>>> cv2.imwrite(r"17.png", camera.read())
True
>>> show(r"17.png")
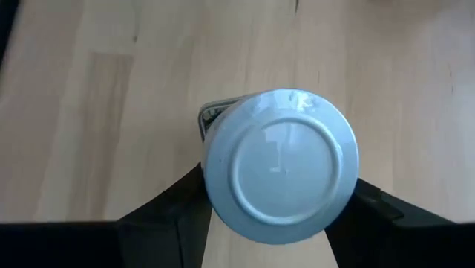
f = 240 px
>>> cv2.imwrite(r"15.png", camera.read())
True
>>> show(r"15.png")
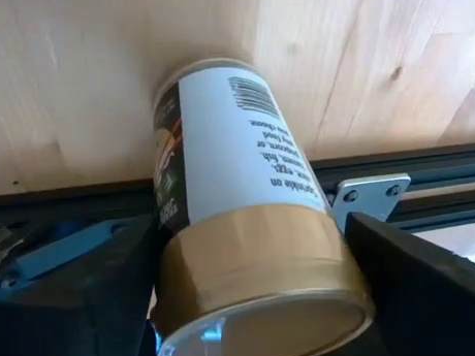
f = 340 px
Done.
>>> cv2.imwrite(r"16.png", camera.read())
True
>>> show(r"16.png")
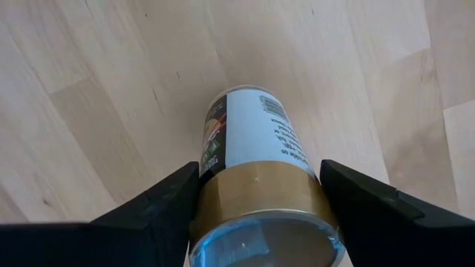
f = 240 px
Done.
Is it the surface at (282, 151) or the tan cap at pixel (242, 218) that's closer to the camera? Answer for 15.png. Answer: tan cap at pixel (242, 218)
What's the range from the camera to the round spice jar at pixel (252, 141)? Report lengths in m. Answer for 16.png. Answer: 0.102
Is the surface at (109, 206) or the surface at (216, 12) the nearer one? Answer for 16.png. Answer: surface at (216, 12)
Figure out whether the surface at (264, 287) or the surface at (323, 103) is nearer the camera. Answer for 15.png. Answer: surface at (264, 287)
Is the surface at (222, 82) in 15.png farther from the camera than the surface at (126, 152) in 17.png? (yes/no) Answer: no
